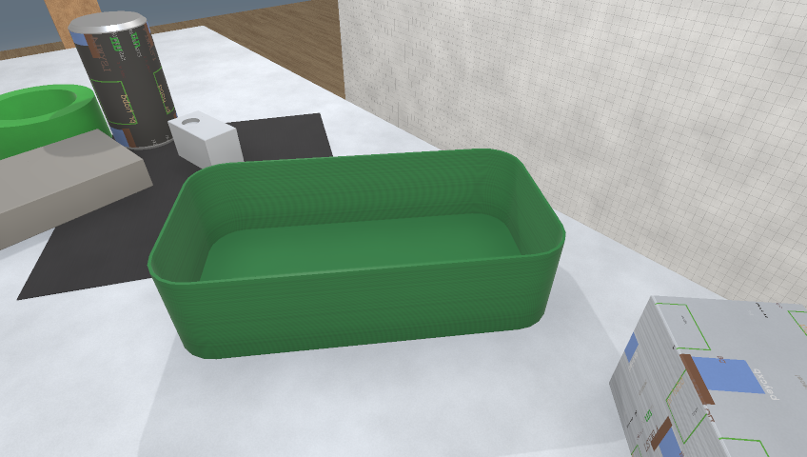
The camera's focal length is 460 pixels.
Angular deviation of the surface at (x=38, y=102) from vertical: 0°
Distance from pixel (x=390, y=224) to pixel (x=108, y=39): 30.5 cm
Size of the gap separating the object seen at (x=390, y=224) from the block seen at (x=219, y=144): 9.7 cm
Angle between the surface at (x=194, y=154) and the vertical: 0°
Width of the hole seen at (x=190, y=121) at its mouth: 1.7 cm
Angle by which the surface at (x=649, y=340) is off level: 90°
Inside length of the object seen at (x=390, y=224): 23.6 cm
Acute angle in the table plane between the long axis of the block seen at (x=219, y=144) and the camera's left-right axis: 39°
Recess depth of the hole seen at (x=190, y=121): 0.4 cm
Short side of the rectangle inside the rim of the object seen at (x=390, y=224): 12.3 cm
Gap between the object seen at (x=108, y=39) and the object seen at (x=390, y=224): 18.6 cm
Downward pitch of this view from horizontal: 38°
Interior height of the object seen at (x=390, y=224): 6.1 cm
